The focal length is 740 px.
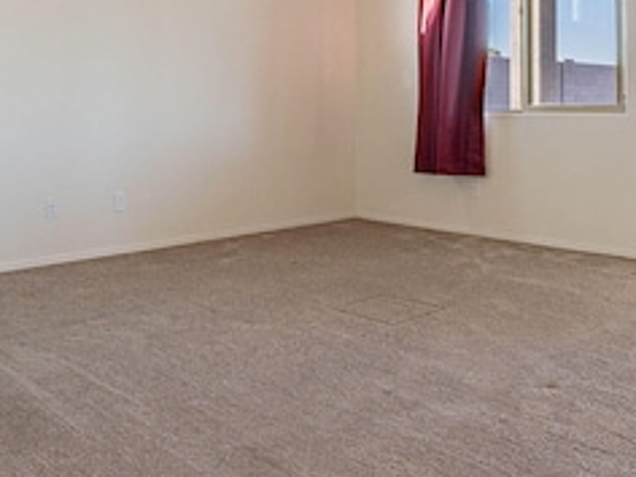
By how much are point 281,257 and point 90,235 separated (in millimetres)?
1307

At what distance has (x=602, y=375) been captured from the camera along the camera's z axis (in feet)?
9.50

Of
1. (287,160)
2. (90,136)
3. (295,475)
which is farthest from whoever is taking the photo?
(287,160)

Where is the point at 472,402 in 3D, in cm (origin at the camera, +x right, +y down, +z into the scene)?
(53, 54, 266)

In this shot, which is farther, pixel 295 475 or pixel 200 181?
pixel 200 181

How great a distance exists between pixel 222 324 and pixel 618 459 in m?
1.88

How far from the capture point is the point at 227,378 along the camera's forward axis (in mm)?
2896

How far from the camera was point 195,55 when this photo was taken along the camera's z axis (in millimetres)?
5393

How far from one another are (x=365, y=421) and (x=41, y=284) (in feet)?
8.34

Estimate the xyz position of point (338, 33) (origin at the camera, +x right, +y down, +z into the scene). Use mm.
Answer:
(178, -1854, 6377)

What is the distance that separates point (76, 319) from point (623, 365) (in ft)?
8.08

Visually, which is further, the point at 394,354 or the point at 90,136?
the point at 90,136

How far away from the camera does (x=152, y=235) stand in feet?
17.6

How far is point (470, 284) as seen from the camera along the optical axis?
14.2ft

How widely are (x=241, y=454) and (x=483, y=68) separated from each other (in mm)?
4012

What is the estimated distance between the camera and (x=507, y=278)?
4.43 metres

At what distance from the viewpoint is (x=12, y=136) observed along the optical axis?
4584 mm

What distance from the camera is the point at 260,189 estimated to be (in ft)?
19.8

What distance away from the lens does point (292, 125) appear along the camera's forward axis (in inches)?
243

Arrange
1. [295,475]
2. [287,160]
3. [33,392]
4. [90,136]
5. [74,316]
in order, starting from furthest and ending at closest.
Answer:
1. [287,160]
2. [90,136]
3. [74,316]
4. [33,392]
5. [295,475]

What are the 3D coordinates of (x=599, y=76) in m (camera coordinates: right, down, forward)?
(1.98, -1.15, 5.05)

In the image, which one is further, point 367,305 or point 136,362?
point 367,305

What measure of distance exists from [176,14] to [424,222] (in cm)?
265
